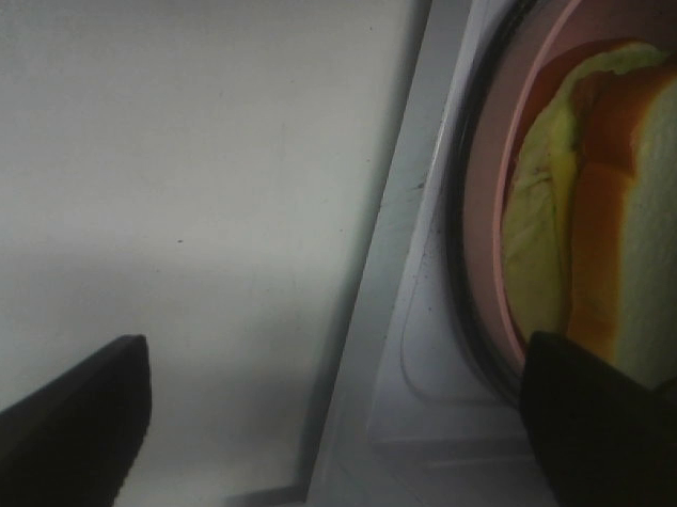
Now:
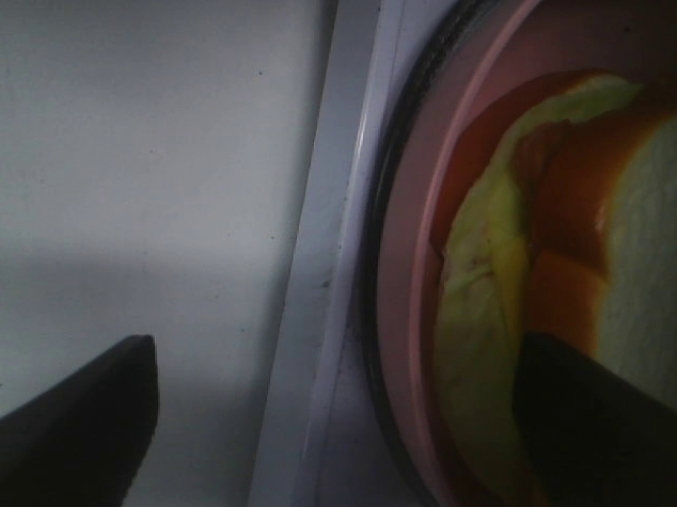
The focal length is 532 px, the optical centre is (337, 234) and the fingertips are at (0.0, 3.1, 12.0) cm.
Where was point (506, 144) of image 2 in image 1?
[567, 83]
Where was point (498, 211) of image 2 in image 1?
[557, 133]
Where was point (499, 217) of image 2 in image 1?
[558, 137]
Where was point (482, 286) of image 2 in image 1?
[540, 188]
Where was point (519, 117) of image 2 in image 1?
[578, 65]
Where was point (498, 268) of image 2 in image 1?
[554, 174]
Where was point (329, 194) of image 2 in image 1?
[425, 120]
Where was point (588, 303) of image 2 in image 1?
[620, 195]
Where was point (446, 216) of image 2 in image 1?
[522, 132]
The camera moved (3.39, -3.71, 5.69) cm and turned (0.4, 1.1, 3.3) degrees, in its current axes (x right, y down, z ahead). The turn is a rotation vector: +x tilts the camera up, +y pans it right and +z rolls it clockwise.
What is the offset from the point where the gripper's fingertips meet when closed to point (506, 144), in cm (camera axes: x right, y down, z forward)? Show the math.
In image 1: (567, 83)
Lens distortion: small
Corrected for the turn = (567, 83) rotated by (-0.4, -1.1, -3.3) degrees = (546, 76)
Parallax in y = 76 − 144 = -68 px
Pixels from centre = 76 − 234 = -158 px
Depth = (focal length × move down − pixels from centre × move ahead) ÷ parallax = (532 × (-3.71) − (-158) × 5.69) ÷ (-68) = (-1973.72 − (-899.02)) ÷ (-68) = -1074.7 ÷ (-68) = 15.8 cm
Right of the camera = (x − centre x) × depth ÷ focal length = (506 − 337) × 15.8 ÷ 532 = 5.0 cm
Down from the camera = (y − centre y) × depth ÷ focal length = (144 − 234) × 15.8 ÷ 532 = -2.7 cm
Offset = (right, down, depth) − fingertips = (5.0, -2.7, 15.8) − (0.0, 3.1, 12.0) = (5.0, -5.8, 3.8) cm
Between the fingers? no
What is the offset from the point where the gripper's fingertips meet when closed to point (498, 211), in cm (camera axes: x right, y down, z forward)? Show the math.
In image 1: (557, 133)
Lens distortion: small
Corrected for the turn = (557, 133) rotated by (-0.4, -1.1, -3.3) degrees = (539, 126)
Parallax in y = 126 − 211 = -85 px
Pixels from centre = 126 − 234 = -108 px
Depth = (focal length × move down − pixels from centre × move ahead) ÷ parallax = (532 × (-3.71) − (-108) × 5.69) ÷ (-85) = (-1973.72 − (-614.52)) ÷ (-85) = -1359.2 ÷ (-85) = 16.0 cm
Right of the camera = (x − centre x) × depth ÷ focal length = (498 − 337) × 16.0 ÷ 532 = 4.8 cm
Down from the camera = (y − centre y) × depth ÷ focal length = (211 − 234) × 16.0 ÷ 532 = -0.7 cm
Offset = (right, down, depth) − fingertips = (4.8, -0.7, 16.0) − (0.0, 3.1, 12.0) = (4.8, -3.8, 4.0) cm
Between the fingers? no
